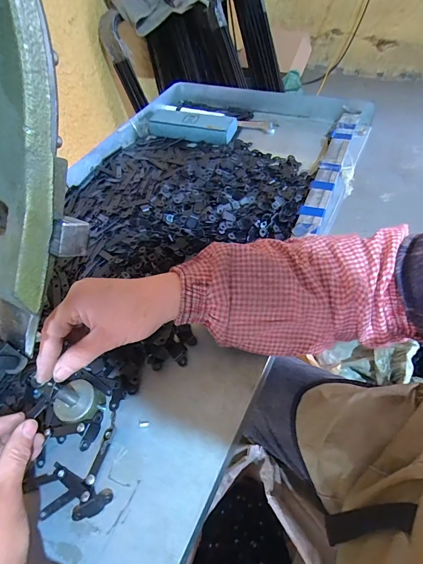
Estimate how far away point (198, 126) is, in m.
0.580
